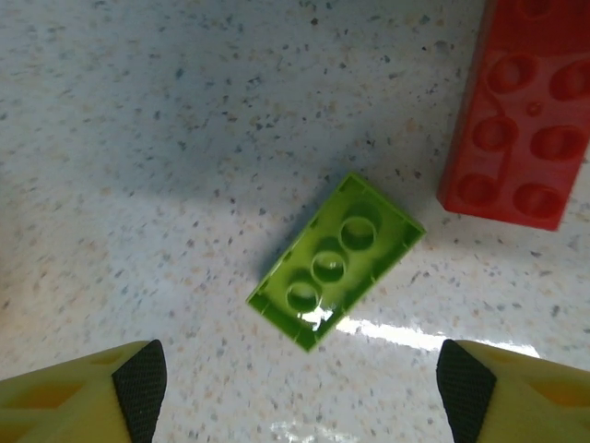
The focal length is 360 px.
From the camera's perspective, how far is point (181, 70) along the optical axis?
0.447 ft

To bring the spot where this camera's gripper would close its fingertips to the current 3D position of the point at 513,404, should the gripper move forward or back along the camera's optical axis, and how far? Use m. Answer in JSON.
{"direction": "back", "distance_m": 0.030}

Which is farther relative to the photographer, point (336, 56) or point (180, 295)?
point (180, 295)

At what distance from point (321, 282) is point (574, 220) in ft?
0.281

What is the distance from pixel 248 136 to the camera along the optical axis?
13.6 cm

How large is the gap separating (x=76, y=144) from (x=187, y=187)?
0.055m

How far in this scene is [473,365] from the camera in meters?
0.076

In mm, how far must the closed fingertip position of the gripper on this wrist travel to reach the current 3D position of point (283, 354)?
66

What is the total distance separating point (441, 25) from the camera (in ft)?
0.369

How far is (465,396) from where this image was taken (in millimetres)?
80

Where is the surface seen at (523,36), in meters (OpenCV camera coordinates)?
(0.059, -0.049, 0.092)

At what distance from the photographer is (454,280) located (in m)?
0.130

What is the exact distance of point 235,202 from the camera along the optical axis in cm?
14.4

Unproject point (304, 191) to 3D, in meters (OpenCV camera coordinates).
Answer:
(0.003, -0.013, 0.136)

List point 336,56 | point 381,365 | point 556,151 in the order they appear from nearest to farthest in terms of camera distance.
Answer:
point 556,151, point 336,56, point 381,365

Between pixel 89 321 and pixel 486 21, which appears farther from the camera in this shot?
pixel 89 321

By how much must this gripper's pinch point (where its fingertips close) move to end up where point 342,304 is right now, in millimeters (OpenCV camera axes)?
(15, -6, 39)

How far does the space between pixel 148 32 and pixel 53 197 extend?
0.088 m

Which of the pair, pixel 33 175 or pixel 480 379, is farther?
pixel 33 175

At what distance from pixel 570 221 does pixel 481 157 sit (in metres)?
0.044

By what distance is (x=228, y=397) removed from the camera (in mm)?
168

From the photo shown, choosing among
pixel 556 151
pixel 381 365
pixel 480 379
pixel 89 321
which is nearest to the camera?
pixel 480 379

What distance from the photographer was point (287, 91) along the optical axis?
0.129 metres

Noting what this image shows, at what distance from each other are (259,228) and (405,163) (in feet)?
0.197

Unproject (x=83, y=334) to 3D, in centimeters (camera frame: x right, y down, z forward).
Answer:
(-10.8, 5.5, 18.1)

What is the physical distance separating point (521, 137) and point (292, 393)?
5.19 inches

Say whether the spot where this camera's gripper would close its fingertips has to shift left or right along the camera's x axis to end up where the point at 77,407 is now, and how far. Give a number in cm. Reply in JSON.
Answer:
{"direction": "left", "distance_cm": 3.8}
